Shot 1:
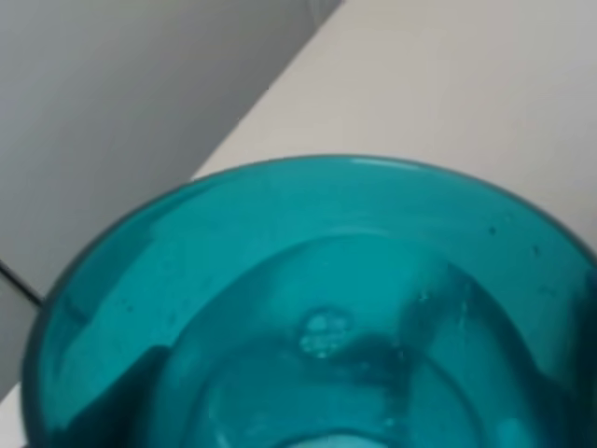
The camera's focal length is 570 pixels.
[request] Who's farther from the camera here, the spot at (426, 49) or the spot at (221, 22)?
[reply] spot at (221, 22)
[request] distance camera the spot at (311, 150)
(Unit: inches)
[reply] 15.5
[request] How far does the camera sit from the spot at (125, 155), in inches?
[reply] 19.6
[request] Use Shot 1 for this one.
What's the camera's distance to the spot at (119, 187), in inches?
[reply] 19.9
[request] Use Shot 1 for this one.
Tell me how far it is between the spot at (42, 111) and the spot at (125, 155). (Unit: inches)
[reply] 3.5
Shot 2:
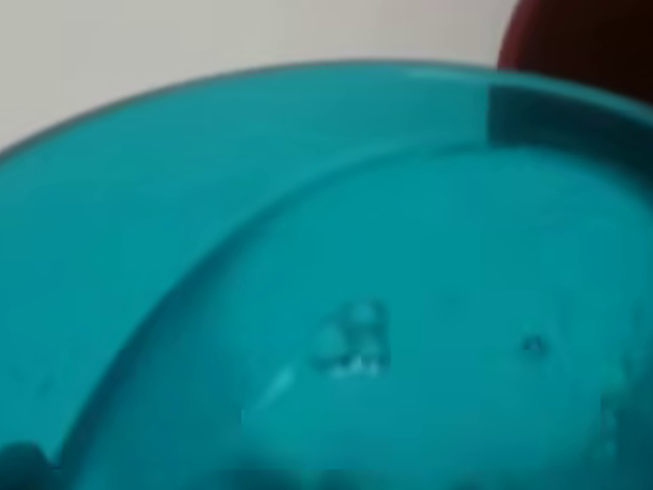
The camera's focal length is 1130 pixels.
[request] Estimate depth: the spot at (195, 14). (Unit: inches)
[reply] 13.0
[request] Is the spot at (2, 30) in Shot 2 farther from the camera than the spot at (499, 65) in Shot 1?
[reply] No.
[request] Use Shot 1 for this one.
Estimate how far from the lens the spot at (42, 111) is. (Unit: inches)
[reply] 16.6
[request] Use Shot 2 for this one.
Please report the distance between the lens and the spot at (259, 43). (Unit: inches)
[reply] 12.7
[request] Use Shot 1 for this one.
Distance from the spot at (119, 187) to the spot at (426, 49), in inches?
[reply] 11.2
